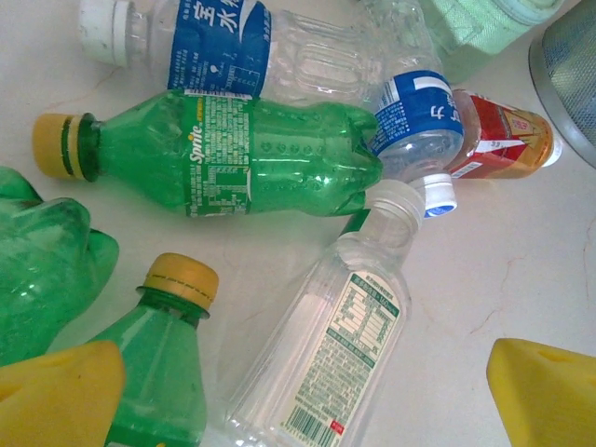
<question>If you measured from the camera, would the green Sprite bottle at (x=252, y=154) or the crushed green bottle at (x=42, y=270) be closer?</question>
<answer>The crushed green bottle is closer.</answer>
<question>Please compare pixel (x=155, y=187) and the yellow-capped green bottle at (x=159, y=372) and say which is nearer to the camera.</question>
<answer>Looks like the yellow-capped green bottle at (x=159, y=372).</answer>
<question>Is pixel (x=224, y=237) at less than 400 millimetres from the camera?</question>
<answer>Yep</answer>
